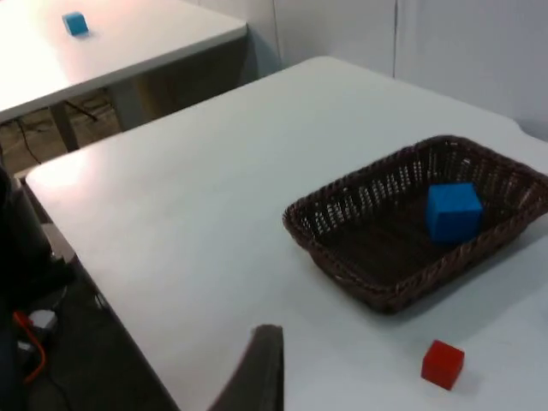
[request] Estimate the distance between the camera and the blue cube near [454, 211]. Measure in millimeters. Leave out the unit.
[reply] 600
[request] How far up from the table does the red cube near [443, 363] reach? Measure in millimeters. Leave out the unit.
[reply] 30
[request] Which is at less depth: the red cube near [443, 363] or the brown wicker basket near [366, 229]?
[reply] red cube
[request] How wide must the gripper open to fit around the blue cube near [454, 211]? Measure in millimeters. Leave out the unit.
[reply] 63
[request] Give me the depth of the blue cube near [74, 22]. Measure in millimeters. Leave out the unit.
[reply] 1461
